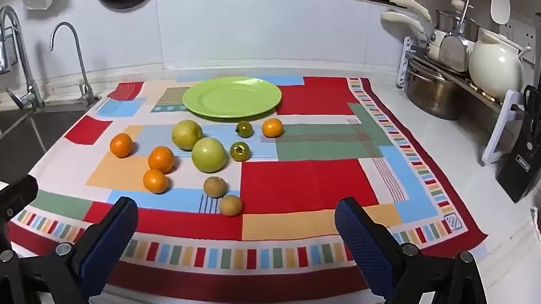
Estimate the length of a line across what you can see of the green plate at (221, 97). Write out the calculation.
Real size ≈ 21.9 cm
Edges: (182, 97), (281, 97)
Apparent size = 281 - 182 = 99 px
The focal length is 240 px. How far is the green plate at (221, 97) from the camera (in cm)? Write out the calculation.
Distance = focal length × real size / apparent size = 240 × 21.9 / 99 = 53.1 cm
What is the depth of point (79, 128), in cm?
44.3
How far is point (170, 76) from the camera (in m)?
0.65
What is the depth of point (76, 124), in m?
0.45
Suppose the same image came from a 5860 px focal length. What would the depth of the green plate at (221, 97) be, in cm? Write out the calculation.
Distance = focal length × real size / apparent size = 5860 × 21.9 / 99 = 1296.3 cm
